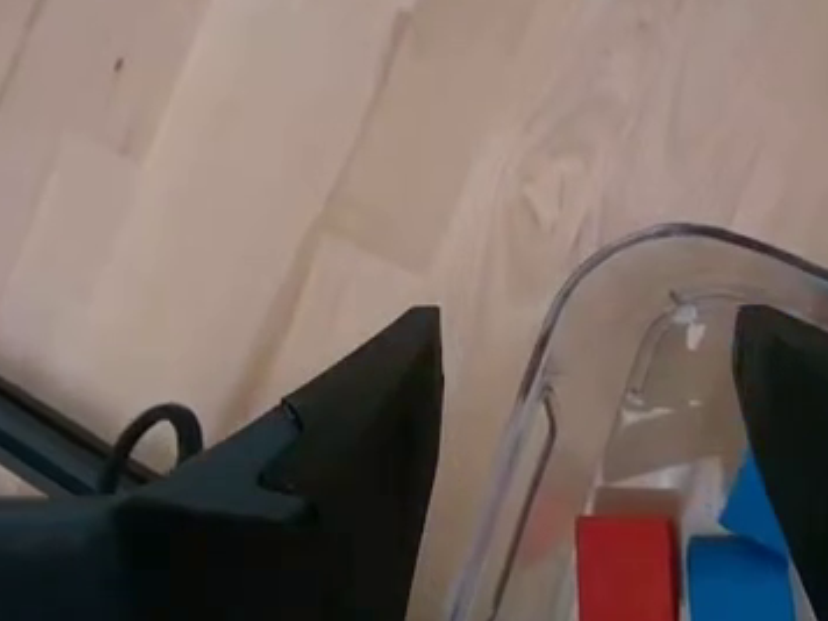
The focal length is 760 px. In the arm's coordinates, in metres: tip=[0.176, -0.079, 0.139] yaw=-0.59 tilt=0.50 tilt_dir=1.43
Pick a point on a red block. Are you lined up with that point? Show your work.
Red block: pixel (626, 545)
Going straight down, the gripper lands at: (644, 312)
Error right in the image ≈ -0.004 m
Error up in the image ≈ -0.069 m
Image right, in the arm's axes = (cos(yaw), sin(yaw)) = (cos(-0.59), sin(-0.59)) = (0.831, -0.556)
Image up, in the arm's axes = (-sin(yaw), cos(yaw)) = (0.556, 0.831)
Move = error right × image right + error up × image up = -0.004 × (0.831, -0.556) + (-0.069) × (0.556, 0.831) = (-0.042, -0.055) m
New position = tip + move = (0.176, -0.079) + (-0.042, -0.055) = (0.134, -0.134) m
Length of the move = √((-0.042)² + (-0.055)²) = 0.069 m
Lined up (within 0.02 m)? 0.069 ≥ 0.02, so no
